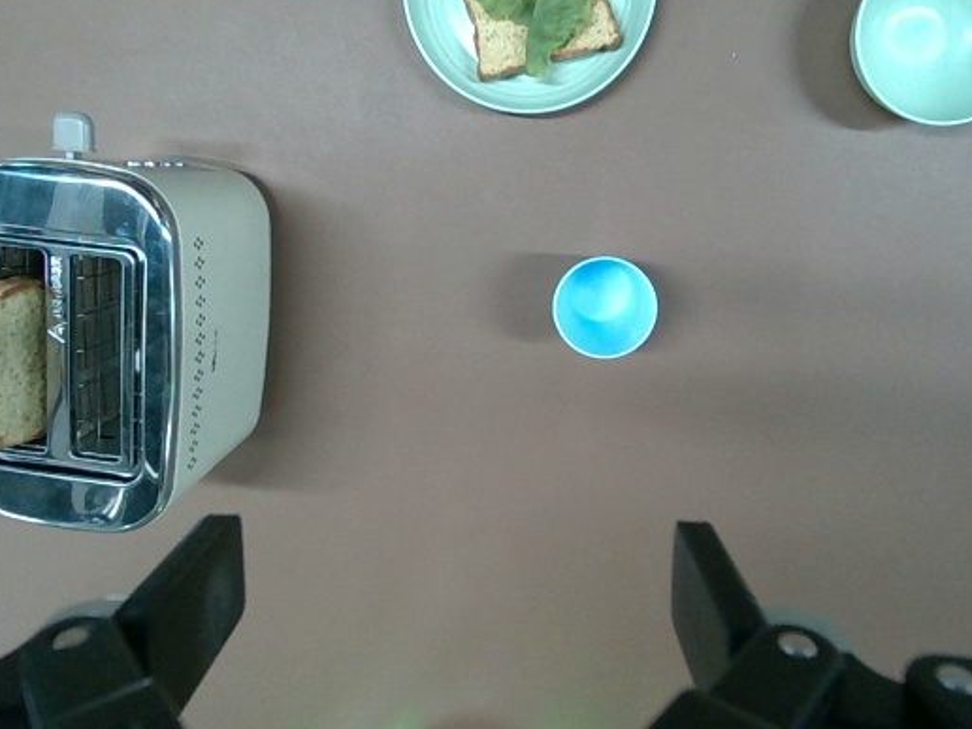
To stack the blue cup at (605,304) on top of the toaster, which way across the picture must the blue cup be moved, right or left? left
In the image, which direction should the toaster be nudged to increase its distance from the blue cup, left or right? left
